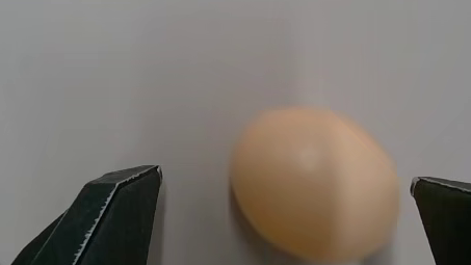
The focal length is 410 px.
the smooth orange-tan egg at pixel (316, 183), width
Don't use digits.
five centimetres
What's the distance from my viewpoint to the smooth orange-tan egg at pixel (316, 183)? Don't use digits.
ten centimetres
